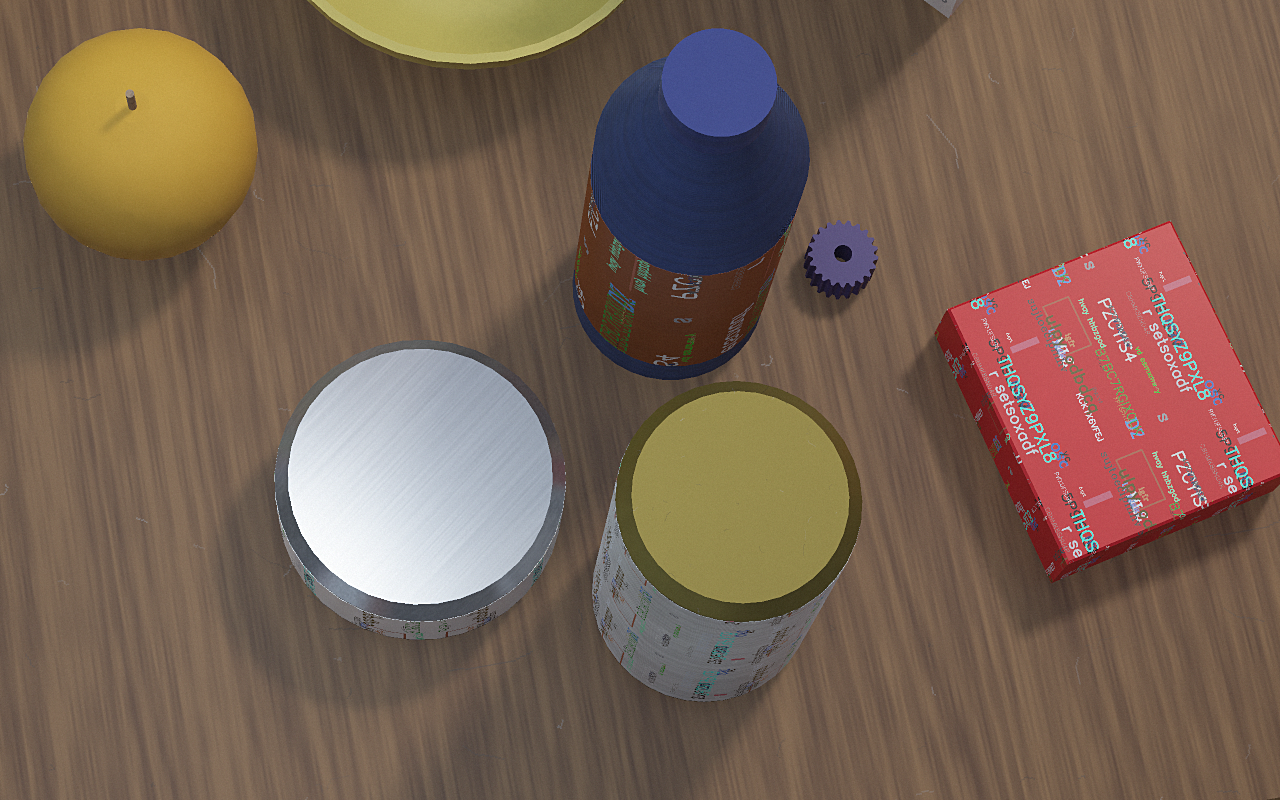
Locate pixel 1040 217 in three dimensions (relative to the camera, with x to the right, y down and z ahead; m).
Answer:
(0.126, -0.057, 1.017)

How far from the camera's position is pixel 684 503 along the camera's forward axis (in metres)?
0.858

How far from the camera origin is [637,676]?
37.77 inches

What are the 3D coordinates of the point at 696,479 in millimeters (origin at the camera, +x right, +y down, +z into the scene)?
(15, 21, 860)

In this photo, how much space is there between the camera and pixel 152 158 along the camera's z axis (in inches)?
36.95

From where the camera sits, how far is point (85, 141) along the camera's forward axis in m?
0.939

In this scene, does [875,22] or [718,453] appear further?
[875,22]

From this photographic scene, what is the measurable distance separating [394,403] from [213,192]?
0.268 feet

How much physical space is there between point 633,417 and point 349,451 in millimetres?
95

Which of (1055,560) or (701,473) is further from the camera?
(1055,560)

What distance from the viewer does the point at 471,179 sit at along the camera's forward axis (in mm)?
1008

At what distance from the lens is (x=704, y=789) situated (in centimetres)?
96.0

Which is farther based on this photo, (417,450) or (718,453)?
(417,450)

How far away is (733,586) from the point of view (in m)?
0.852

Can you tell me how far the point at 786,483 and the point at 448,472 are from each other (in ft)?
0.416

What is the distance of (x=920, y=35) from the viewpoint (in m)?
1.032

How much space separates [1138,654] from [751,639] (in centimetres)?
15.9

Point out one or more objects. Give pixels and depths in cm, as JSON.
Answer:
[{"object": "bottle", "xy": [688, 207], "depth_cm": 86.6}, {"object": "box", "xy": [1111, 400], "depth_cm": 97.4}]
